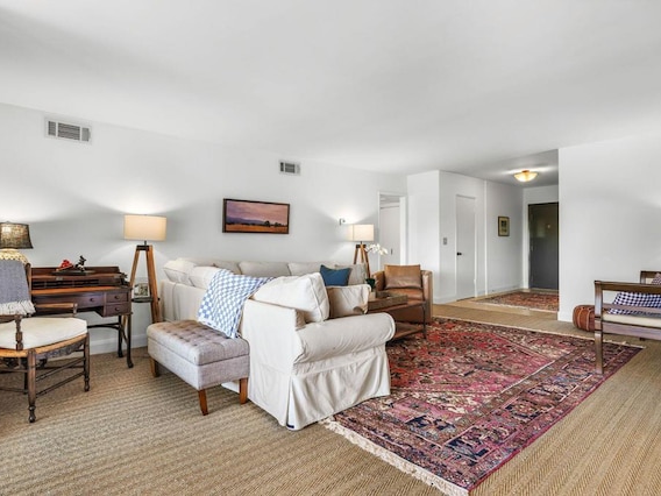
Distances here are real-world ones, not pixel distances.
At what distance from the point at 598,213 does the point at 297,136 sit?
3873mm

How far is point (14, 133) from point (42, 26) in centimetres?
173

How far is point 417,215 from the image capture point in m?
7.04

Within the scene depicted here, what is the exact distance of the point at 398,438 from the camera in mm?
2069

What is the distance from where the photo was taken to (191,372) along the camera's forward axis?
7.66ft

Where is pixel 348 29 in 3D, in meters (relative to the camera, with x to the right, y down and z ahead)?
(0.10, -1.28, 2.25)

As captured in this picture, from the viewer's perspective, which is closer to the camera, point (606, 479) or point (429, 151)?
point (606, 479)

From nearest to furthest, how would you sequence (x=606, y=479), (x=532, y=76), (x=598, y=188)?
(x=606, y=479) < (x=532, y=76) < (x=598, y=188)

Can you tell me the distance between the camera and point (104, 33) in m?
2.24

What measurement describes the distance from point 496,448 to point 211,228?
3782 millimetres

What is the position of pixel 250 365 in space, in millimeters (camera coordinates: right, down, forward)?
(-525, 766, 2496)

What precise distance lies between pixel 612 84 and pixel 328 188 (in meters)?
3.64

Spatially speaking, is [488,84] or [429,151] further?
[429,151]

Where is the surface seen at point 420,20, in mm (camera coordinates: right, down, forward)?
(500, -1270, 2167)

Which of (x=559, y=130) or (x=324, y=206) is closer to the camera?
(x=559, y=130)

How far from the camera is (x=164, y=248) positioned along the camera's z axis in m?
4.32

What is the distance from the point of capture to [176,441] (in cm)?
202

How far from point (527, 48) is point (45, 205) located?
4.19m

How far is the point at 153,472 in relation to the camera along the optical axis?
175 centimetres

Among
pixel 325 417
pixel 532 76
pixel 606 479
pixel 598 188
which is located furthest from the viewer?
pixel 598 188

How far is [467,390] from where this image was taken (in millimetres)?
2778

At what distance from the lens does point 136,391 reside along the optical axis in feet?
8.98

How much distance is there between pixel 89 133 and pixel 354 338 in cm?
341
